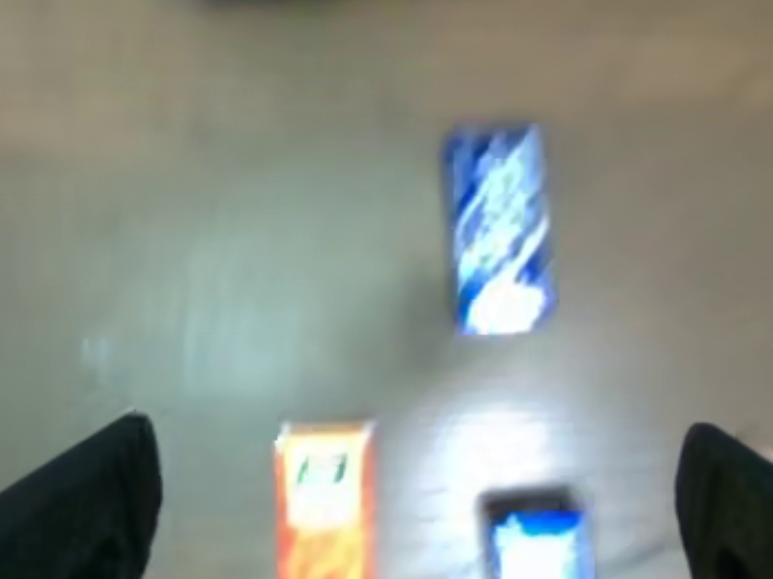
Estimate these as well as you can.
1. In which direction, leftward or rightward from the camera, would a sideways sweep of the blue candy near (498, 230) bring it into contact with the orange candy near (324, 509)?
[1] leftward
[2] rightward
1
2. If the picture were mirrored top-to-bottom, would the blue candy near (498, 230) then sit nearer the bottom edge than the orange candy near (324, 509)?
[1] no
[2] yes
2
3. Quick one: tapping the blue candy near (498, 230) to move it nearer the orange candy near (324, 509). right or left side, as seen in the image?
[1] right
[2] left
1
